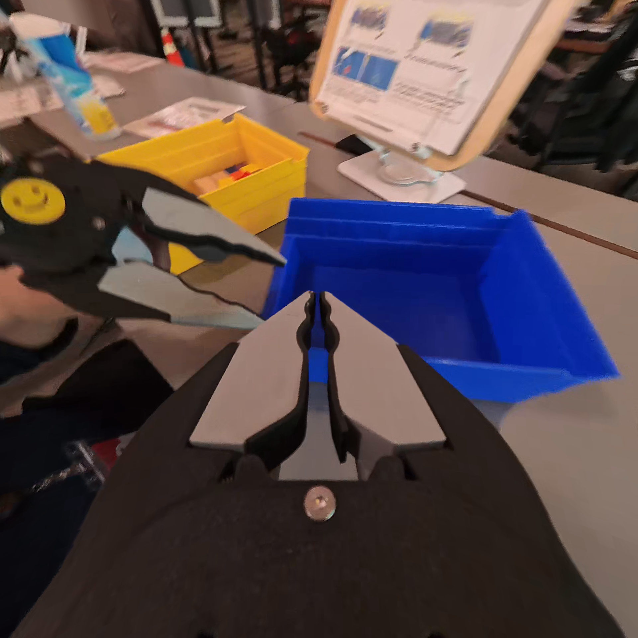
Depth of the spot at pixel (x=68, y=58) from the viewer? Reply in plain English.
The range from the camera to the spot at pixel (x=68, y=58) is 56.8 centimetres.
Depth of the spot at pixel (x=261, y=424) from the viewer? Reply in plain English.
The range from the camera to the spot at pixel (x=261, y=424) is 6.8 centimetres.
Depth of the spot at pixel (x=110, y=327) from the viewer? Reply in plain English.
The range from the camera to the spot at pixel (x=110, y=327) is 128.2 centimetres.
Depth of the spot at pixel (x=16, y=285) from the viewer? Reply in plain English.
The range from the camera to the spot at pixel (x=16, y=285) is 17.5 centimetres.
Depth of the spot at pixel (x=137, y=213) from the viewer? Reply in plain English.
The range from the camera to the spot at pixel (x=137, y=213) is 17.2 centimetres.
